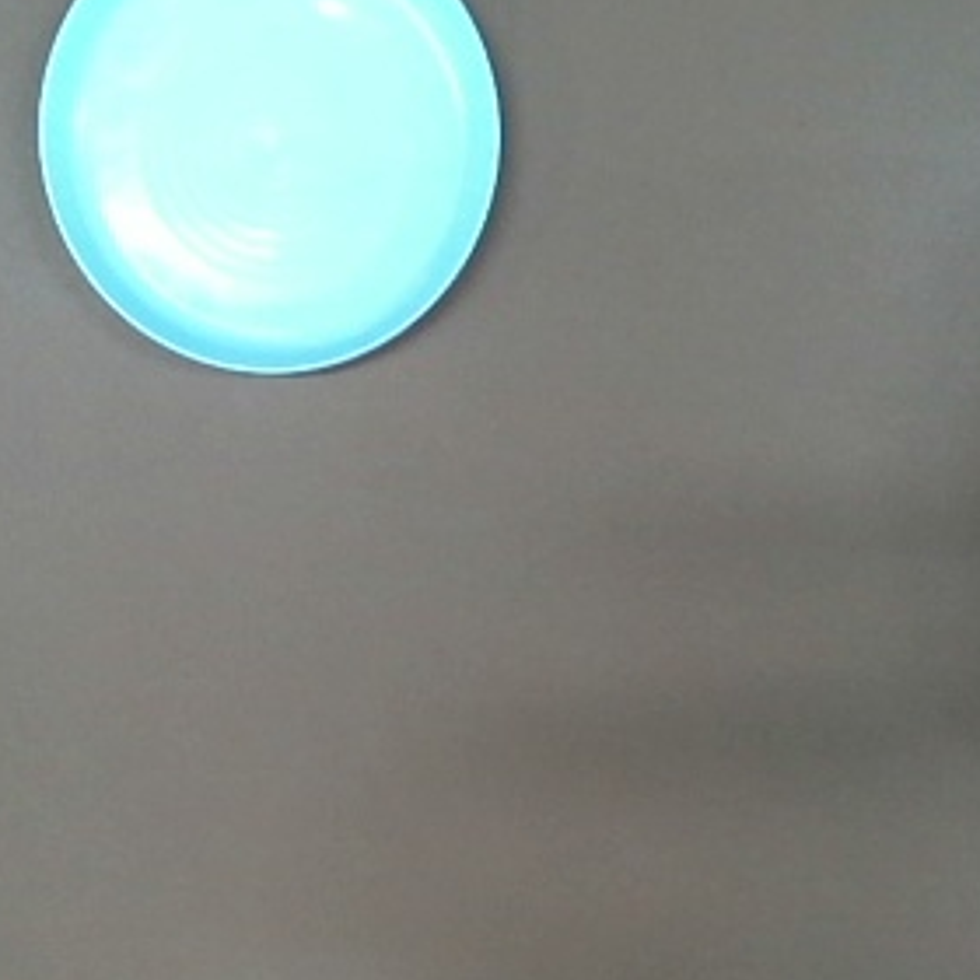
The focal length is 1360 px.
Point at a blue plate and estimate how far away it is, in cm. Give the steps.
Location: (267, 113)
Edge pixels: (40, 133), (498, 133)
Apparent span = 498 - 40 = 458 px
True span: about 18.6 cm
Depth = focal length * true span / apparent span = 1360 * 18.6 / 458 = 55.2 cm
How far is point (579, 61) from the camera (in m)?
0.556
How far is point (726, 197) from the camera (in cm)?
56.6
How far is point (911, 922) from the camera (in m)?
0.627
